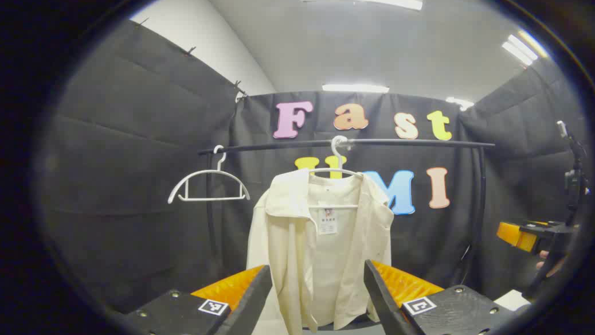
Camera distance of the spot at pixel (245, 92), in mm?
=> The depth is 1651 mm.
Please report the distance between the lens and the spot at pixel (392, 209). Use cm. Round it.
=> 104 cm from the camera.
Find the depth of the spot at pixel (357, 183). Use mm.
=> I'd estimate 501 mm.
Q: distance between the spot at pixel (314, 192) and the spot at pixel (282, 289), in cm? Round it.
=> It's about 29 cm.
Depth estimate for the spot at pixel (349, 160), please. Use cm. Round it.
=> Its depth is about 121 cm.
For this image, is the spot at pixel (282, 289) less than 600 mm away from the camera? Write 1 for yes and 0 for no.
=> 1
